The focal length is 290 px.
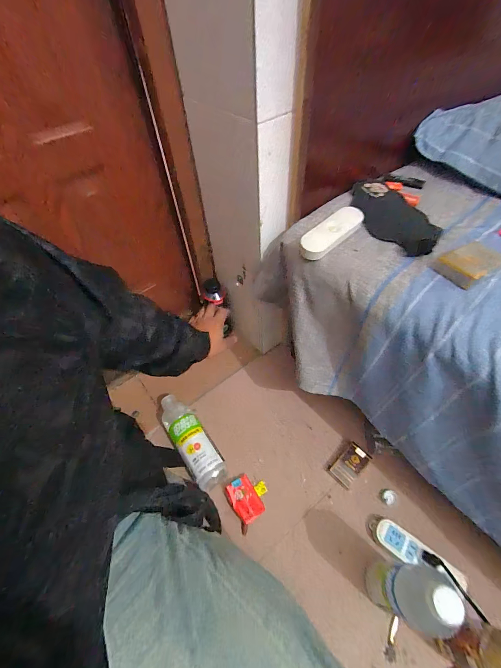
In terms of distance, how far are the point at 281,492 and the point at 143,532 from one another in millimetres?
402

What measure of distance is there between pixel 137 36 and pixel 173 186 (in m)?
0.256

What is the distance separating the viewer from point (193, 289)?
2.716 feet

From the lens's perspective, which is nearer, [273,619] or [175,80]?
[273,619]

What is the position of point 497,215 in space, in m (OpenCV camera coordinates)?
(0.439, -0.210, 0.520)

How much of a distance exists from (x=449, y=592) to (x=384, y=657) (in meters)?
0.256

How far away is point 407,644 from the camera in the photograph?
1.681 feet

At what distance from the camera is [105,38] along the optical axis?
0.464 metres

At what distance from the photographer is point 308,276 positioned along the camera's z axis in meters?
0.503

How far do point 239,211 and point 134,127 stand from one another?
25.8 centimetres

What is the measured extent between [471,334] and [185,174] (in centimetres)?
61.6

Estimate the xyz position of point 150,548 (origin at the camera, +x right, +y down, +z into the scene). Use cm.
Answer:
(-11.2, 23.9, 32.7)

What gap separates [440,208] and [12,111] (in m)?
0.721

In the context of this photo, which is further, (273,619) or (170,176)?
(170,176)

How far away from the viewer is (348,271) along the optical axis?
0.468 meters

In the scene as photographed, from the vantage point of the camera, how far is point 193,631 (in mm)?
277

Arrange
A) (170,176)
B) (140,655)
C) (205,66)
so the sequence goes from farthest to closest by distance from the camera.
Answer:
(170,176) > (205,66) > (140,655)

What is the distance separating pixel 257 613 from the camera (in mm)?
307

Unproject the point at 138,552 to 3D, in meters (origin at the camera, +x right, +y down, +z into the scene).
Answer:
(-0.122, 0.238, 0.319)

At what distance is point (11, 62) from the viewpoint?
16.63 inches

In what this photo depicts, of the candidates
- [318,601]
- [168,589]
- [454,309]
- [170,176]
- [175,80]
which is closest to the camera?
[168,589]

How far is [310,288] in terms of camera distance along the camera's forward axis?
51.1 centimetres
